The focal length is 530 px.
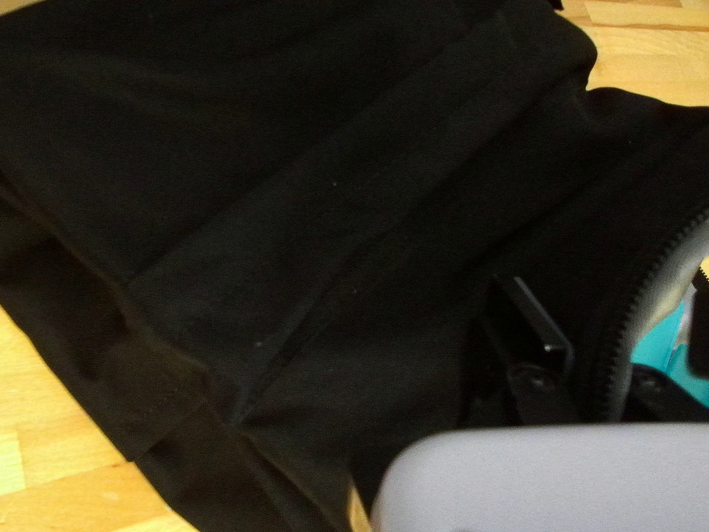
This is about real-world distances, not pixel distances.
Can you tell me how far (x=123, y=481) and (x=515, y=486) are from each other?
8.62 inches

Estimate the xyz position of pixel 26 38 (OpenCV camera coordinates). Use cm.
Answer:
(-14.9, -10.4, 23.1)

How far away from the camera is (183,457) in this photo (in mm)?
237

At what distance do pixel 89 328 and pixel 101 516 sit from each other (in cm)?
8.5

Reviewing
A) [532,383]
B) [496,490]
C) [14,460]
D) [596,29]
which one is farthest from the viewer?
[596,29]

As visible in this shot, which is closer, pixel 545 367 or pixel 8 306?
pixel 545 367

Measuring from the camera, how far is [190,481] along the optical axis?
0.237 meters

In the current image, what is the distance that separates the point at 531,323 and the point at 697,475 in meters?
0.057

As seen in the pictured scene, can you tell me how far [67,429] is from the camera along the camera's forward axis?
0.232 meters

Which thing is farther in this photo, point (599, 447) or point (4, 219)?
point (4, 219)

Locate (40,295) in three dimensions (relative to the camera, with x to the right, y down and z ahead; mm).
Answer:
(-145, 13, 233)

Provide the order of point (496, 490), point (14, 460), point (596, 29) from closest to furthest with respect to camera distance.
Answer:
point (496, 490) < point (14, 460) < point (596, 29)

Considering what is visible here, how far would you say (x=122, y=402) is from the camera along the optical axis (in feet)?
0.767

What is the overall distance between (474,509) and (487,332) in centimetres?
7.6

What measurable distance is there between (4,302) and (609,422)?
240 millimetres

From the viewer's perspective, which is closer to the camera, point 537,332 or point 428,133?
point 537,332

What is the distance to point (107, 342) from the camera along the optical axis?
0.237 meters

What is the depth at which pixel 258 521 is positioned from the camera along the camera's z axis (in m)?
0.237

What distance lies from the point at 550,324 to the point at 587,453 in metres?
0.057

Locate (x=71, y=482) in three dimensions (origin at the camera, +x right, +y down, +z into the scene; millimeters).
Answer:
(-127, 97, 227)

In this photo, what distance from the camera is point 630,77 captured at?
0.504 metres

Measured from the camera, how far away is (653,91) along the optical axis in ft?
1.686

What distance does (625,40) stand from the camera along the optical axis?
51.8 centimetres
